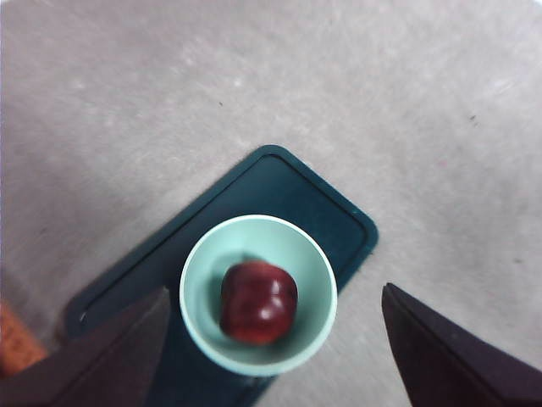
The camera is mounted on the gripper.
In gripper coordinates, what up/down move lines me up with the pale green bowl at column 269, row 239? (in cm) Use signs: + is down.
7.9
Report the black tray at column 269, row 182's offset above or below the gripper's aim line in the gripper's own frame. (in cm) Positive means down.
5.1
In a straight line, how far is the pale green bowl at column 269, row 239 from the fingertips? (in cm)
22.0
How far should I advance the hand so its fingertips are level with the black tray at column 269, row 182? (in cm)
28.7
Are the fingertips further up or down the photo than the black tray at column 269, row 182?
down
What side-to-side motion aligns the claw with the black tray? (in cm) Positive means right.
-0.9
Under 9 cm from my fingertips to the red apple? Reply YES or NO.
NO
